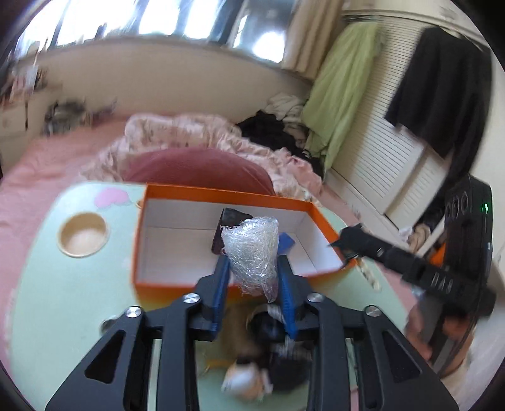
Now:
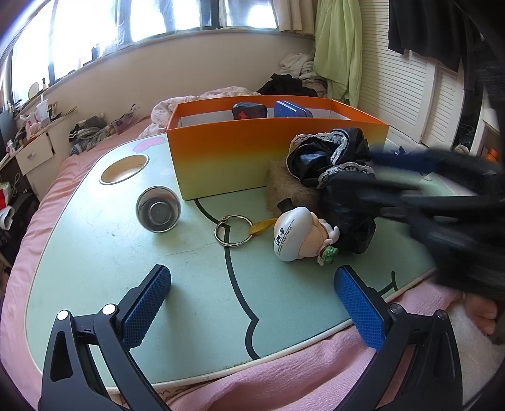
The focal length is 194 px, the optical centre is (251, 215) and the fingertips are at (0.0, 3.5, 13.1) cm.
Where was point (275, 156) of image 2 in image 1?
[239, 307]
